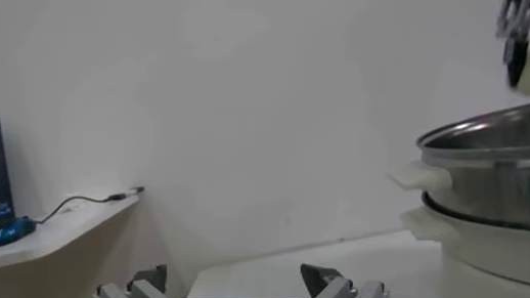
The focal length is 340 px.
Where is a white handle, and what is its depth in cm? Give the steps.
Position in the image: (422, 177)
Opposite edges: (390, 174), (450, 177)
Apparent span = √((450 − 390)² + (177 − 174)²) = 60 px
Actual span ≈ 6.5 cm
Depth = focal length × actual span ÷ apparent span = 340 × 6.5 ÷ 60 = 36.8 cm
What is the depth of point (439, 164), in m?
0.35
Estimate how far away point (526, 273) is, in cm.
30.1
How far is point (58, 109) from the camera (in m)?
0.77
